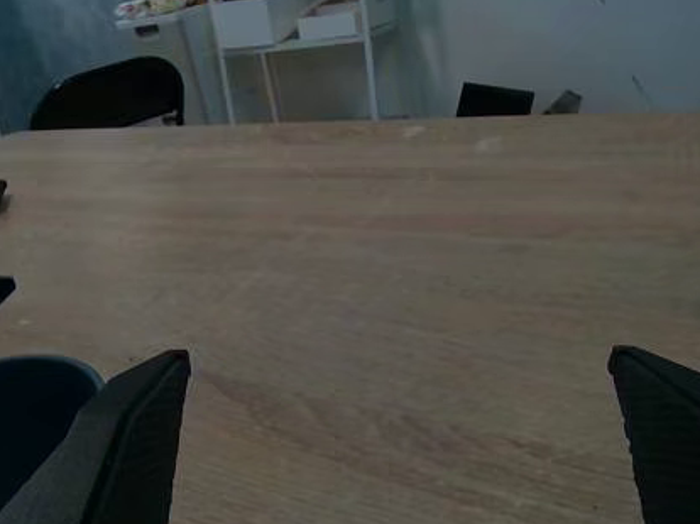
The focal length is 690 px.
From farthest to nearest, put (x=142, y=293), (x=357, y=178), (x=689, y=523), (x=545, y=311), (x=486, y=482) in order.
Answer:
(x=357, y=178) > (x=142, y=293) > (x=545, y=311) > (x=486, y=482) > (x=689, y=523)

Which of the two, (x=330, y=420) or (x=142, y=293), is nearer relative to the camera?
(x=330, y=420)

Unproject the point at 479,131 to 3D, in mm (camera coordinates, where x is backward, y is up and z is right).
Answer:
(-536, 102, 100)

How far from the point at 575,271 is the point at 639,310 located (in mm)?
44

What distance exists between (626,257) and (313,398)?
161 millimetres

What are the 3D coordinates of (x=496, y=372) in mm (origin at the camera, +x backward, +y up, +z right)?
(-247, -40, 53)

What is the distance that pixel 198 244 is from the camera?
421 mm

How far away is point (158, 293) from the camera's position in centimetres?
36.2

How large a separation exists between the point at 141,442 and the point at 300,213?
1.179ft

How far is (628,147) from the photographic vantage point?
44.5 centimetres

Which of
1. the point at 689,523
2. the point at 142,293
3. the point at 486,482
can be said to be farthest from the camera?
the point at 142,293

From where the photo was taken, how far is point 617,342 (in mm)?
252

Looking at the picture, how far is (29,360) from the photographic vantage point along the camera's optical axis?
0.204 metres

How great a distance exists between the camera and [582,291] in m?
0.291

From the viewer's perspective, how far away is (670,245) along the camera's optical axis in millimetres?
316

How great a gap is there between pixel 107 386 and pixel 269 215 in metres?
0.359

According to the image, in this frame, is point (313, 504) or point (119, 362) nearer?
point (313, 504)

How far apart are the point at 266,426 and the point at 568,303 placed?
0.135 meters

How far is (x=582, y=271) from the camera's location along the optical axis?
1.011ft

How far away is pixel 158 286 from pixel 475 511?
0.238 m

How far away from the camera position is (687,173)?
39.2 cm

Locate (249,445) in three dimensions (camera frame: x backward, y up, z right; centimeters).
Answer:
(-23.1, -6.3, -3.5)

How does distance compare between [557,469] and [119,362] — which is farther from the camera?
[119,362]
